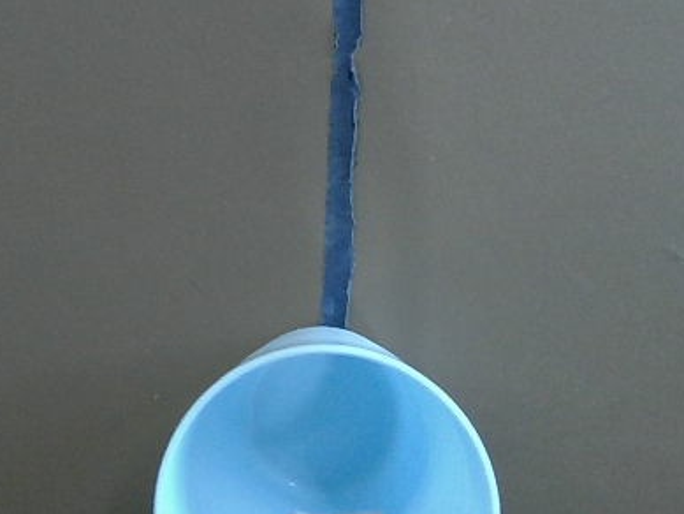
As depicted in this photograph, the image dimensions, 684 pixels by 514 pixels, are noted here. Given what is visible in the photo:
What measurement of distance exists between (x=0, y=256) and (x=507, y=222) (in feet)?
0.545

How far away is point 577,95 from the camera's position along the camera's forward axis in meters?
0.264

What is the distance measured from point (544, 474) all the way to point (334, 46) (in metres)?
0.153

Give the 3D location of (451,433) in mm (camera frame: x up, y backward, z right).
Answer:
(-48, -229, 29)

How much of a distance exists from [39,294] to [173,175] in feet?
0.196

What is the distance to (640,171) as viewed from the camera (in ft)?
0.875

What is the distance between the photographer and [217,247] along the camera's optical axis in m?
0.264

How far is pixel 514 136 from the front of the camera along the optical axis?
0.867 ft

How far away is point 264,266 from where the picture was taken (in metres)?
0.265

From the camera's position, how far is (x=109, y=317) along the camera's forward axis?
0.265 meters

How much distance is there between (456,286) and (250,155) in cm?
7.9

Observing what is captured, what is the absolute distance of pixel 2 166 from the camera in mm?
259

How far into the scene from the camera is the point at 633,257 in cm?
26.9

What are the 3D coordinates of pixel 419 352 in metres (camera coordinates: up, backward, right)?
(-0.031, -0.269, 0.025)

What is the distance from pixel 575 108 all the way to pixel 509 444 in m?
0.110

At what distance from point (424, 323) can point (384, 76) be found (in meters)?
0.081

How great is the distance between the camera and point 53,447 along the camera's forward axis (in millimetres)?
268

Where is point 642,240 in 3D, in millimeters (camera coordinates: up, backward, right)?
(6, -269, 95)
